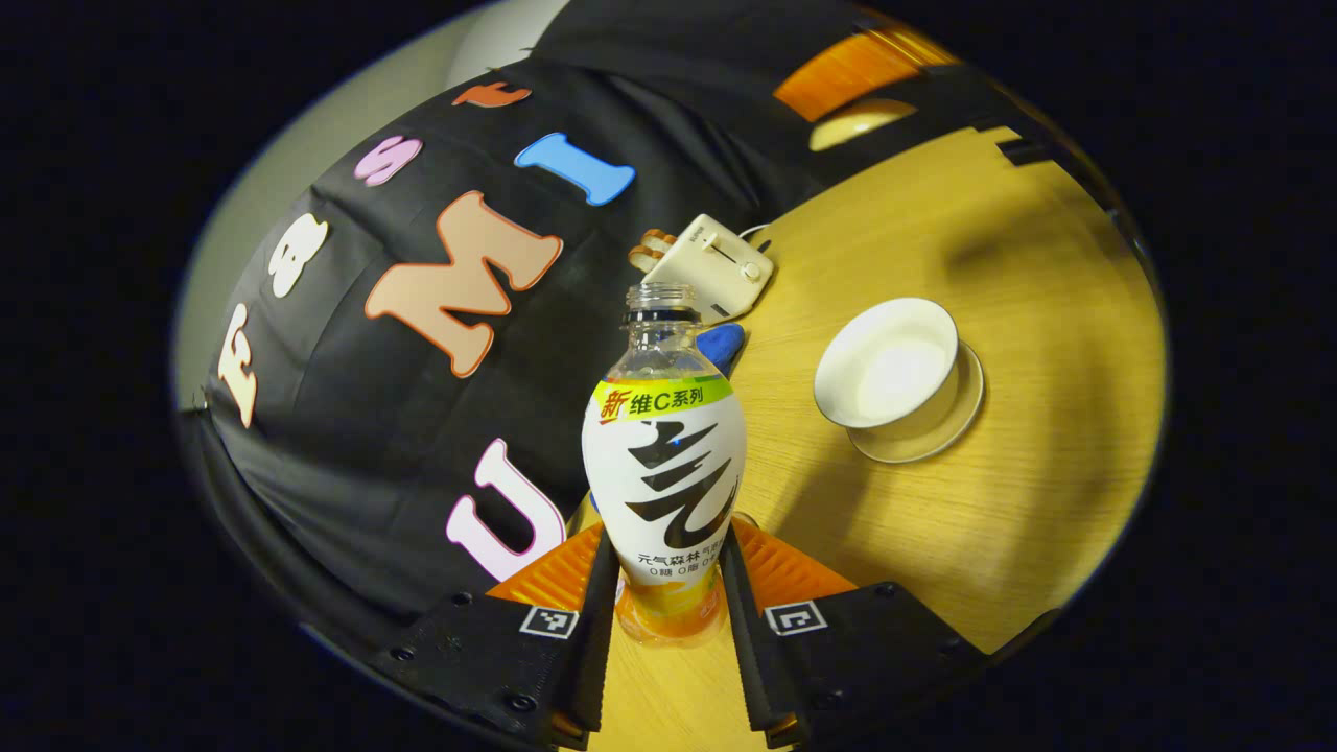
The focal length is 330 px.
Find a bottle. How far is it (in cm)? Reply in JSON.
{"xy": [661, 435], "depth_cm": 9.3}
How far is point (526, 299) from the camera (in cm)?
62.6
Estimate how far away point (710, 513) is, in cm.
10.0
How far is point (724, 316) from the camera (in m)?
0.519
